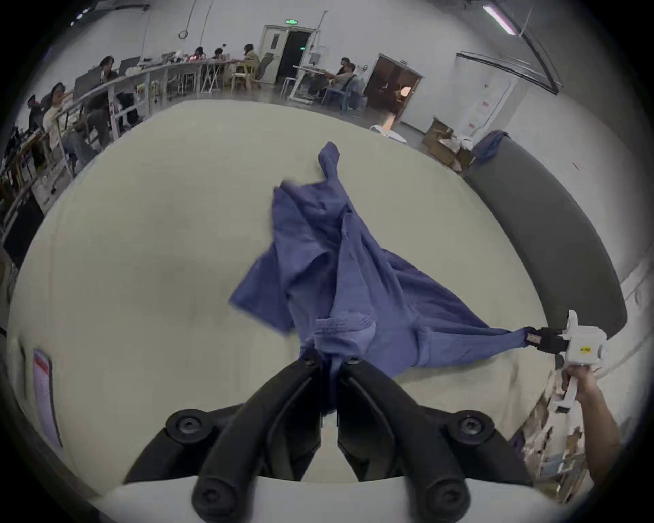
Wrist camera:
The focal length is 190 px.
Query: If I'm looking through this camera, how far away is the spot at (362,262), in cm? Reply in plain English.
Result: It's about 31.9cm away.
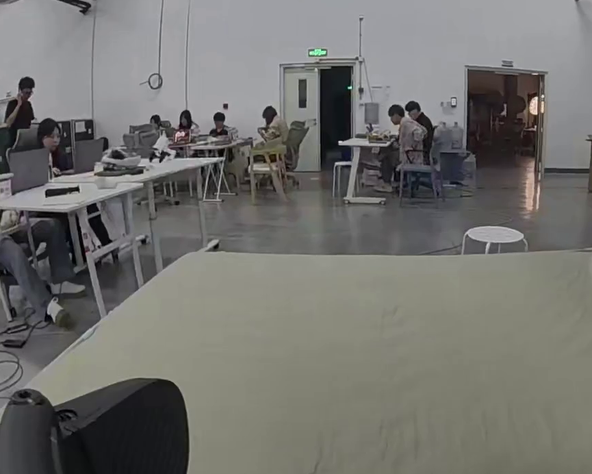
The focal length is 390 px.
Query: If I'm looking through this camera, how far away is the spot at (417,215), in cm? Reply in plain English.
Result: It's about 415.6cm away.
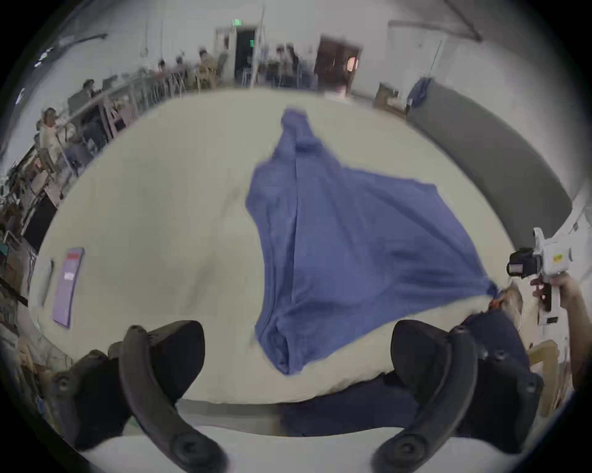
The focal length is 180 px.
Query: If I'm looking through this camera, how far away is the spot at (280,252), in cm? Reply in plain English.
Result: It's about 24.9cm away.
